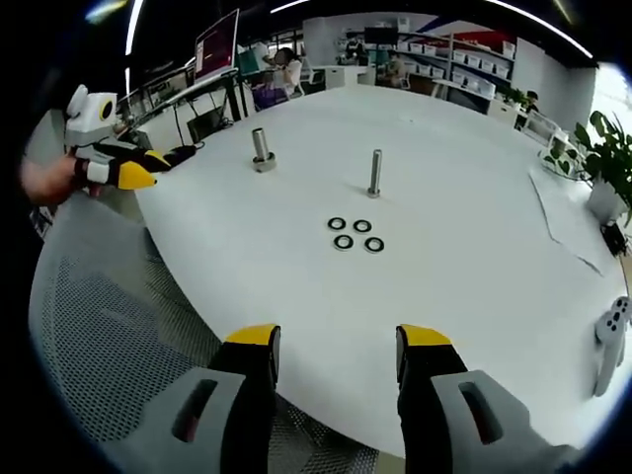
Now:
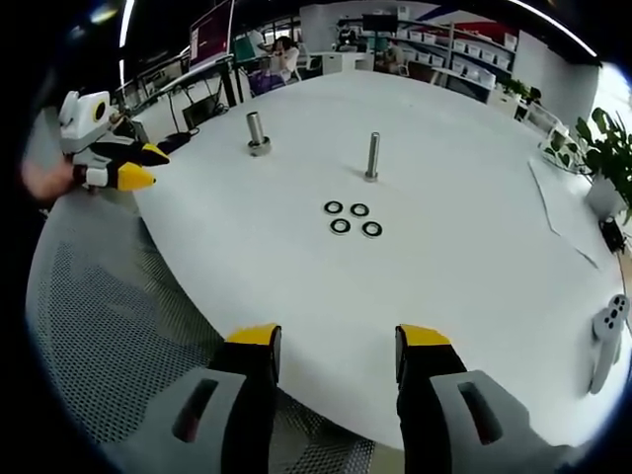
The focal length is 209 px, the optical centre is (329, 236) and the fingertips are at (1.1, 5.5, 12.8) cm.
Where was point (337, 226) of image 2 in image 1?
[340, 242]
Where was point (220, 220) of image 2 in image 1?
[225, 233]
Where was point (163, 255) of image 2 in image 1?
[166, 262]
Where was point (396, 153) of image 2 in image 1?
[398, 169]
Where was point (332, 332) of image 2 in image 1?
[333, 340]
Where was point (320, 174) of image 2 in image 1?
[323, 190]
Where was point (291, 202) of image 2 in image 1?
[295, 218]
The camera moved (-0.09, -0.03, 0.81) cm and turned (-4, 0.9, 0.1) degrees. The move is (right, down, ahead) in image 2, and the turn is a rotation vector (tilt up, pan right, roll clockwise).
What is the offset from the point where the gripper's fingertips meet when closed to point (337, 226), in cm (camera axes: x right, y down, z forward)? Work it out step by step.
In image 1: (340, 242)
Lens distortion: small
With the camera's turn undone = (340, 242) rotated by (4, -0.9, -0.1) degrees = (337, 227)
Parallax in y = 227 − 226 = 1 px, too small to triangulate
Depth ≈ 20.4 cm
Right of the camera = (x − centre x) × depth / focal length = (337 − 329) × 20.4 / 209 = 0.8 cm
Down from the camera = (y − centre y) × depth / focal length = (226 − 236) × 20.4 / 209 = -1.0 cm
From the fingertips = (right, down, depth) − fingertips = (0.8, -1.0, 20.4) − (1.1, 5.5, 12.8) = (-0.3, -6.5, 7.6) cm
Between the fingers? no
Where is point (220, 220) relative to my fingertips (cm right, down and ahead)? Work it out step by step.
In image 1: (225, 233)
Lens distortion: small
With the camera's turn undone = (225, 233) rotated by (4, -0.9, -0.1) degrees = (220, 218)
Parallax in y = 218 − 220 = -2 px, too small to triangulate
Depth ≈ 21.7 cm
Right of the camera ≈ -12.6 cm
Down from the camera ≈ -1.8 cm
From the fingertips = (right, down, depth) − fingertips = (-12.6, -1.8, 21.7) − (1.1, 5.5, 12.8) = (-13.7, -7.3, 8.9) cm
Between the fingers? no
